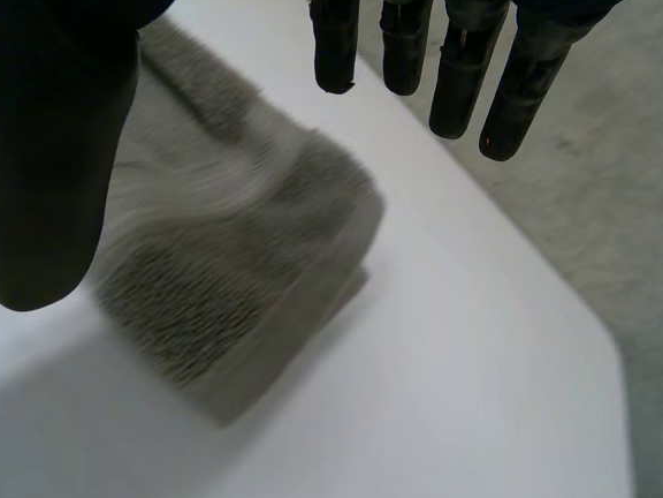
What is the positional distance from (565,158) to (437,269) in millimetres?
272

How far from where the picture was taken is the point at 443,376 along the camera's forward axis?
31.5 cm

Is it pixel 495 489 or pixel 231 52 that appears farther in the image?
pixel 231 52

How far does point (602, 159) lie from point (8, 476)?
595mm

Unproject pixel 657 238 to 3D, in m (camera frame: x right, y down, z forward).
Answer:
(0.374, -0.013, 0.529)

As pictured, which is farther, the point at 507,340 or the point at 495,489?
the point at 507,340

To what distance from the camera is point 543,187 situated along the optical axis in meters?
0.568

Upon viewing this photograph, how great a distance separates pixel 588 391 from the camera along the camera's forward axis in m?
0.460

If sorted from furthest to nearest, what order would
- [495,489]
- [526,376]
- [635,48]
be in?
[635,48], [526,376], [495,489]

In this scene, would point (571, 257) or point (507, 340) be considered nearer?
point (507, 340)

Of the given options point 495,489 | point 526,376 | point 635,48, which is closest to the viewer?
point 495,489

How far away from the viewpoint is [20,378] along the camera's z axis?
6.08 inches

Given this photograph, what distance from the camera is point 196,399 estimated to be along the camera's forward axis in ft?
0.618

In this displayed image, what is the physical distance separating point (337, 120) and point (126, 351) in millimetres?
332

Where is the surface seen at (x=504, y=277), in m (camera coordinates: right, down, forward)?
(0.180, 0.029, 0.477)

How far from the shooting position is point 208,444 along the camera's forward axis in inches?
7.32

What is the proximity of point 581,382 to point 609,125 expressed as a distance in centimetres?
28.4

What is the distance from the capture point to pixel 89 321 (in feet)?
0.593

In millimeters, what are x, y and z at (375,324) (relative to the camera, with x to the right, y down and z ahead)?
(29, 49, 298)

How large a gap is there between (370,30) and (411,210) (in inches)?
11.92

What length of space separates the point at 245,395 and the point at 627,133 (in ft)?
1.691

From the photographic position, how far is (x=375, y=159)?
449 mm

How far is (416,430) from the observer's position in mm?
269
